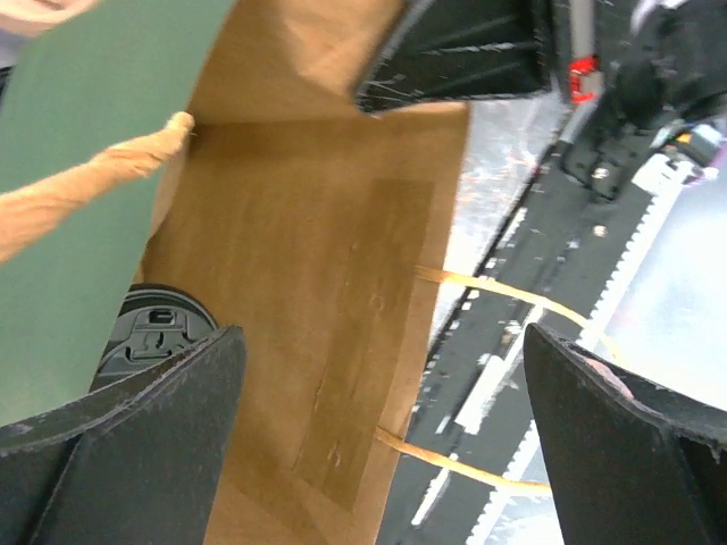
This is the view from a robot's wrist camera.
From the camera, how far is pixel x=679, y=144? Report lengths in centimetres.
47 cm.
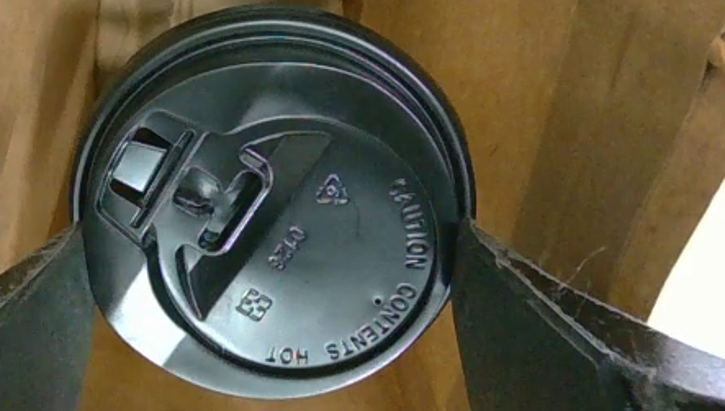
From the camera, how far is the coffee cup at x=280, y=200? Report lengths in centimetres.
14 cm.
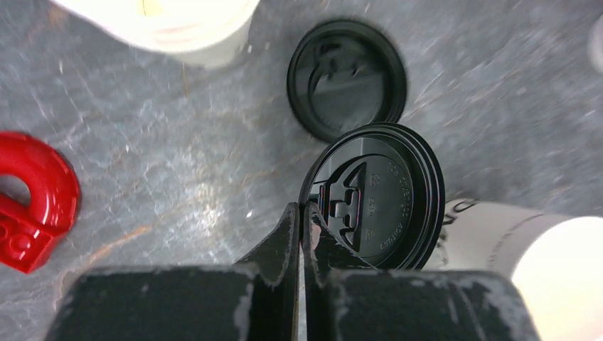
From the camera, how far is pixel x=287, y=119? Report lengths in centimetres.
25 cm.
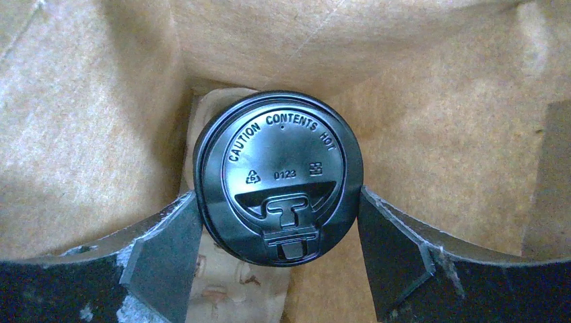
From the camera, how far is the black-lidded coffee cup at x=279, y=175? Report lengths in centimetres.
12 cm.
